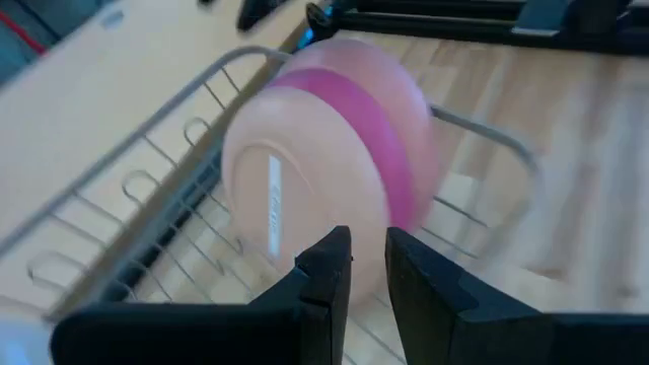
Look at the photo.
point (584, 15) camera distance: 14.9 inches
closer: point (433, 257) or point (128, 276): point (433, 257)
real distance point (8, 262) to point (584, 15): 32.4 inches
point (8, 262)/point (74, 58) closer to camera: point (8, 262)
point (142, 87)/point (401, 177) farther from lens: point (142, 87)
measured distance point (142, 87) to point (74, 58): 13.7 inches
